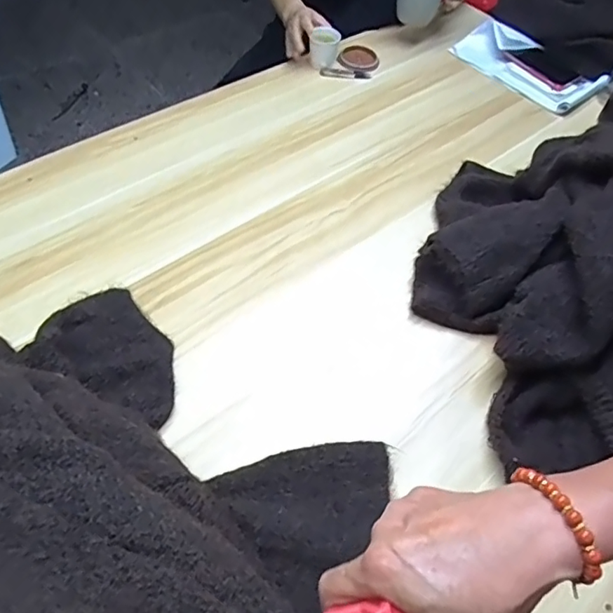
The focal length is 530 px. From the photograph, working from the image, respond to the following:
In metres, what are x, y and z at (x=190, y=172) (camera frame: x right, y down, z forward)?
(-0.188, -0.218, 0.865)

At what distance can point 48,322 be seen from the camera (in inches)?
26.00

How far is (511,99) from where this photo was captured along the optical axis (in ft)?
3.550

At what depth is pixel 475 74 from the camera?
1.102m

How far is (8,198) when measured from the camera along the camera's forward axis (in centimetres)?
79.9

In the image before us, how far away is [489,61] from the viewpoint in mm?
1107

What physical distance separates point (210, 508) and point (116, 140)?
643 mm

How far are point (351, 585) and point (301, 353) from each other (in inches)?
18.27

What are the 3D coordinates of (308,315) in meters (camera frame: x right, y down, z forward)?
(0.003, 0.014, 0.766)

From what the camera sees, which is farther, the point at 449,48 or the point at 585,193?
the point at 449,48

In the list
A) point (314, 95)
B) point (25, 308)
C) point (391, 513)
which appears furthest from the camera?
point (314, 95)

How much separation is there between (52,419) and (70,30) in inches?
84.28

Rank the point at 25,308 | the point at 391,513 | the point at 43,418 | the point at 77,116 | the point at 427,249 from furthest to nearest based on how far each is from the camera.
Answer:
the point at 77,116, the point at 427,249, the point at 25,308, the point at 43,418, the point at 391,513

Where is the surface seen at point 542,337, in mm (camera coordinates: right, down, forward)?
(277, 37, 626)

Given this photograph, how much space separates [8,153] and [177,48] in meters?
0.975

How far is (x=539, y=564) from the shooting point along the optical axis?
0.840ft

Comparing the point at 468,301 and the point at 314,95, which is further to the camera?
the point at 314,95

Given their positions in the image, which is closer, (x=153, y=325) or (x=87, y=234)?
(x=153, y=325)

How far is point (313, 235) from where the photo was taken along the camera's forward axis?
80.6cm

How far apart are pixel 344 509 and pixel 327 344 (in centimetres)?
24.8

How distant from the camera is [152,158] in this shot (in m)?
0.919

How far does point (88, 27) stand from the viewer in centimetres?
212.1

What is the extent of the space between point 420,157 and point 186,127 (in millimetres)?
414
